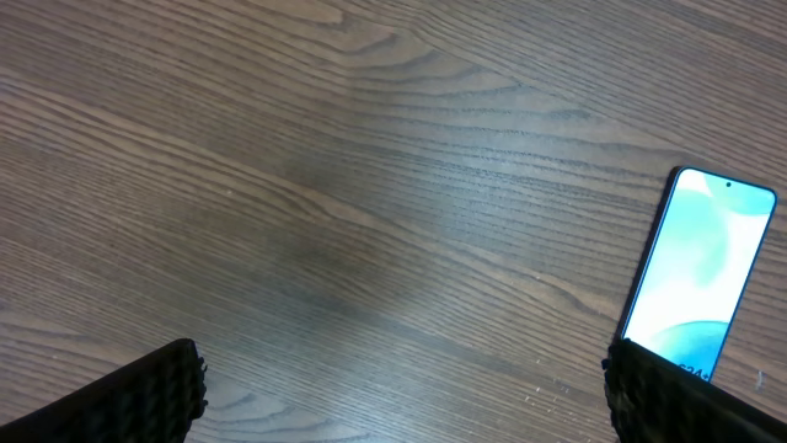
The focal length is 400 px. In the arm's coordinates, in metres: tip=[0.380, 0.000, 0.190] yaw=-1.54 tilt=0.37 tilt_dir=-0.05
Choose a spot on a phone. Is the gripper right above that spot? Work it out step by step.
Phone: at (717, 208)
Going straight down, the gripper lands at: (385, 245)
Offset right in the image: about 0.237 m
Offset up in the image: about 0.029 m
Image right, in the arm's axes = (cos(yaw), sin(yaw)) = (cos(-1.54), sin(-1.54)) = (0.031, -1.000)
Image up, in the arm's axes = (-sin(yaw), cos(yaw)) = (1.000, 0.031)
Move = offset right * image right + offset up * image up = 0.237 * (0.031, -1.000) + 0.029 * (1.000, 0.031) = (0.036, -0.236) m
Target = tip + move = (0.380, 0.000) + (0.036, -0.236) = (0.416, -0.236) m
Distance to move = sqrt(0.036^2 + (-0.236)^2) = 0.239 m
Lined up (within 0.02 m)? 0.239 >= 0.02, so no
